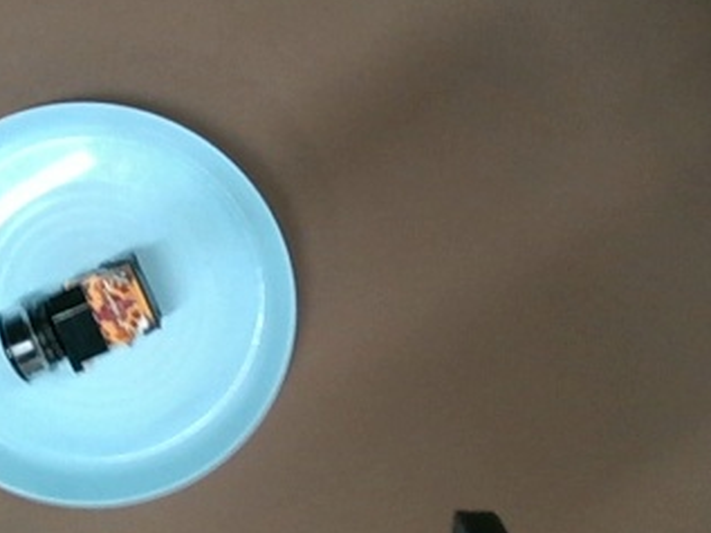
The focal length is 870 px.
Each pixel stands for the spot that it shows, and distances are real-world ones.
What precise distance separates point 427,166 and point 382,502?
0.17 m

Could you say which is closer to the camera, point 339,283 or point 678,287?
point 339,283

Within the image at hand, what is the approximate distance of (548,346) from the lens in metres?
0.44

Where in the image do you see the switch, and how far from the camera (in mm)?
[88, 319], 367 mm

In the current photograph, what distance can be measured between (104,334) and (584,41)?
10.15 inches

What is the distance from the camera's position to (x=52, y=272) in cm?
38.7

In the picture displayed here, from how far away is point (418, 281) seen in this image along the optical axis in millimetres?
423

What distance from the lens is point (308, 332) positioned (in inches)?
16.50

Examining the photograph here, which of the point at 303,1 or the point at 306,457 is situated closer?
the point at 303,1

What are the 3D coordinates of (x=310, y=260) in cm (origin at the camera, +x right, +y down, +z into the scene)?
(-2.2, -0.3, 41.2)

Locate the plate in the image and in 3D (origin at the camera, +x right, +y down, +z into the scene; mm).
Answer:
(88, 433), at (-127, 79, 404)

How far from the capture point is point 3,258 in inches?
15.02

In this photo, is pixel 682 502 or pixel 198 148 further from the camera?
pixel 682 502

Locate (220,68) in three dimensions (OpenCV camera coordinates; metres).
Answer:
(-0.061, -0.090, 0.388)

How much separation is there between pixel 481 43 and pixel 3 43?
0.714 feet

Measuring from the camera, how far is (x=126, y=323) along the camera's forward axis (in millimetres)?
374

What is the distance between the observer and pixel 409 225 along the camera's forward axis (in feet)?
1.37

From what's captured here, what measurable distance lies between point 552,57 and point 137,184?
201 millimetres

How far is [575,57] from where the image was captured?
41.6cm
